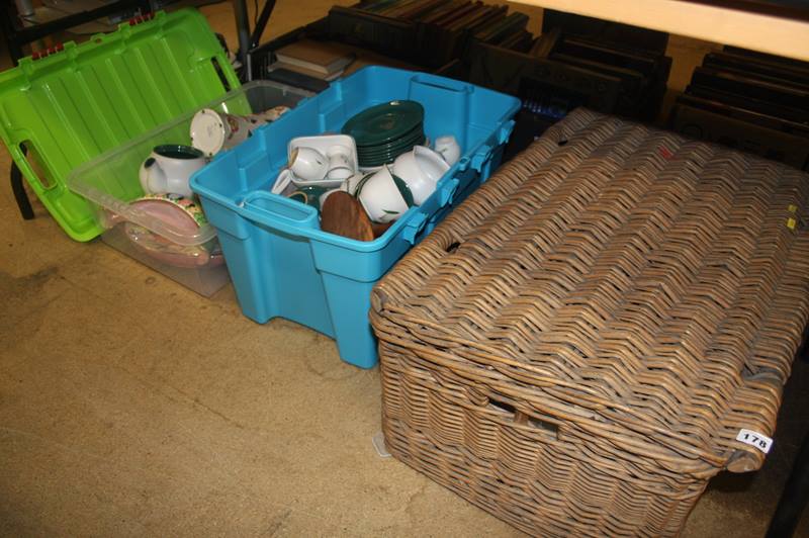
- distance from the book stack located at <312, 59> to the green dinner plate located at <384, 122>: 64cm
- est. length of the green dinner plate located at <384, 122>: 20cm
